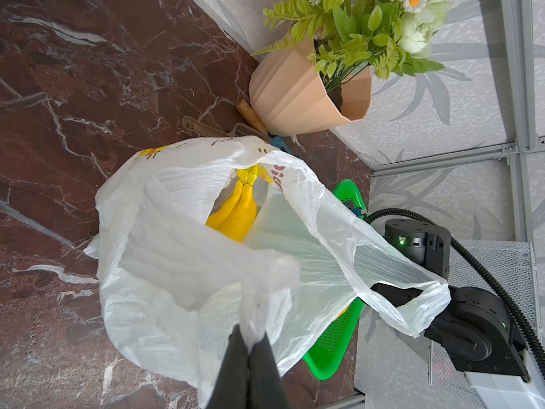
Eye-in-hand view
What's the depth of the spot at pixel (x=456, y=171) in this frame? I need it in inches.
31.6 in
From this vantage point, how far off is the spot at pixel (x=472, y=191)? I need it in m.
0.761 m
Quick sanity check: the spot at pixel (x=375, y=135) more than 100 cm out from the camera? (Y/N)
N
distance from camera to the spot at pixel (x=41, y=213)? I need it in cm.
25.3 cm
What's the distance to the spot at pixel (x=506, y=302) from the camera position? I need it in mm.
310 mm
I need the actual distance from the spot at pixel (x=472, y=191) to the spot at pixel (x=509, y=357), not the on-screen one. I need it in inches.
25.2 in
